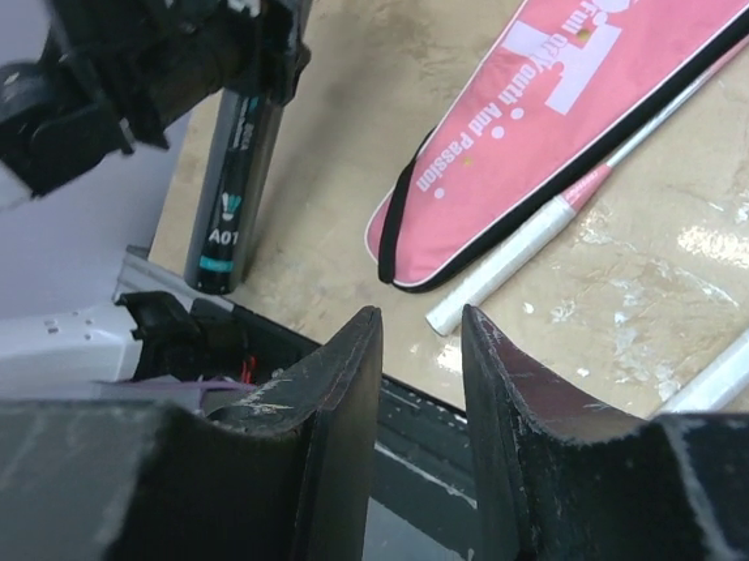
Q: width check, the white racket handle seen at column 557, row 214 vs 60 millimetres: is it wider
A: No.
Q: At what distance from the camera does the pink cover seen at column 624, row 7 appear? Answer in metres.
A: 0.427 metres.
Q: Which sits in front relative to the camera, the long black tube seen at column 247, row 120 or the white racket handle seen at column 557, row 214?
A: The white racket handle.
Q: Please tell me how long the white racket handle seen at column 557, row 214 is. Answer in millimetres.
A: 161 millimetres.
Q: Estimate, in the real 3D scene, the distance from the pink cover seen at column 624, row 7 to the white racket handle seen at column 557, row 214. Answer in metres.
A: 0.183 metres.
